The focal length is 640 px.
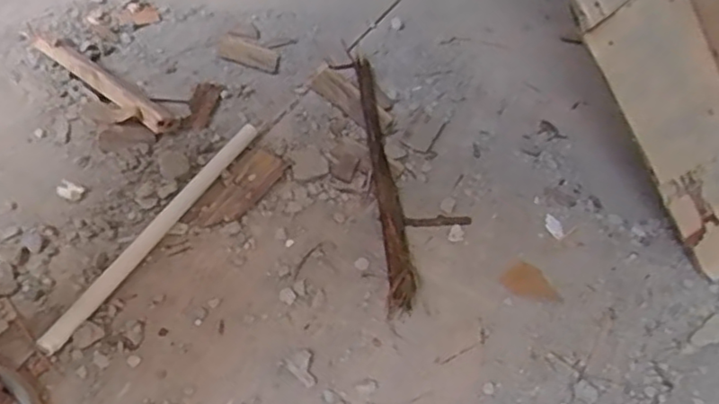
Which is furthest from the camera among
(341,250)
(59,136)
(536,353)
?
(59,136)

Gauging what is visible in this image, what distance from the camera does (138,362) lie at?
0.622 m

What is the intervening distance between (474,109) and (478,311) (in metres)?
0.338

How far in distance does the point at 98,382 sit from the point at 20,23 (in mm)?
617

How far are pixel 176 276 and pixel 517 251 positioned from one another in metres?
0.382

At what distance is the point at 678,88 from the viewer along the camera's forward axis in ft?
2.046

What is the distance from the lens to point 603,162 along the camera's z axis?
0.795m

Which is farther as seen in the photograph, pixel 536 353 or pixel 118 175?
pixel 118 175

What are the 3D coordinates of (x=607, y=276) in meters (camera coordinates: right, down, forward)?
(0.279, 0.084, 0.725)

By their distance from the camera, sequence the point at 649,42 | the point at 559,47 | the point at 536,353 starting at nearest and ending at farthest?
the point at 649,42, the point at 536,353, the point at 559,47

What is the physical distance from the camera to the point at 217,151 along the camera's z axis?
814mm

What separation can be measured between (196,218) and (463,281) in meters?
0.313

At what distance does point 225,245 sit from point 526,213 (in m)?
0.358

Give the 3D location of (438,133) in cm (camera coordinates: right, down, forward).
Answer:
(10.5, -9.2, 85.9)

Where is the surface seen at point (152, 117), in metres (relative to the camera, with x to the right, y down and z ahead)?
(-0.260, -0.106, 0.805)

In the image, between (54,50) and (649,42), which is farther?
(54,50)

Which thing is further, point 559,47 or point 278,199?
point 559,47

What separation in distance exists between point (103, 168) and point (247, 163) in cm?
17.2

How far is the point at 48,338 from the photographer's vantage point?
61.8cm

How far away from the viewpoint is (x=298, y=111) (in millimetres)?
879

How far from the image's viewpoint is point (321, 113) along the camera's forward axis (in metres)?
0.877

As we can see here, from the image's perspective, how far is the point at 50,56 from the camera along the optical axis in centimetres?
86.0

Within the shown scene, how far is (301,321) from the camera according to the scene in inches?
26.08
